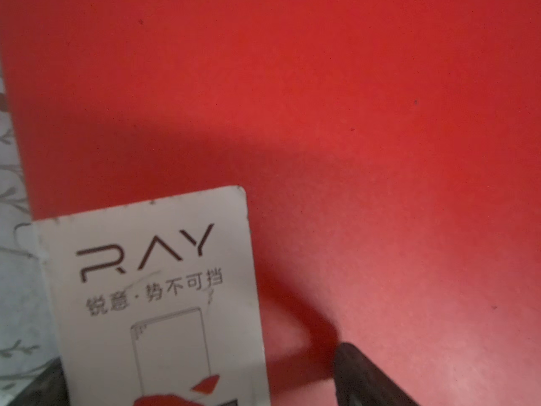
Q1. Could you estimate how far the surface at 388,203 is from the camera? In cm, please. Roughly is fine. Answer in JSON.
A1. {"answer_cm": 10}

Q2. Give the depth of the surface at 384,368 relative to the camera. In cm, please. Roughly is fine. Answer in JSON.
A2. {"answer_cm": 11}

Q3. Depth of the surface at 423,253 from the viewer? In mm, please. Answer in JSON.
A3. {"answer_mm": 107}

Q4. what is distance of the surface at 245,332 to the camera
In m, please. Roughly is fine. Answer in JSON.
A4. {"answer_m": 0.09}

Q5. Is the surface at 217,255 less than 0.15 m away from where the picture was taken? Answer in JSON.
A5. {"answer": true}

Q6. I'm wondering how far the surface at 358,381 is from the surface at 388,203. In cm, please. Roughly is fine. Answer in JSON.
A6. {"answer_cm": 5}

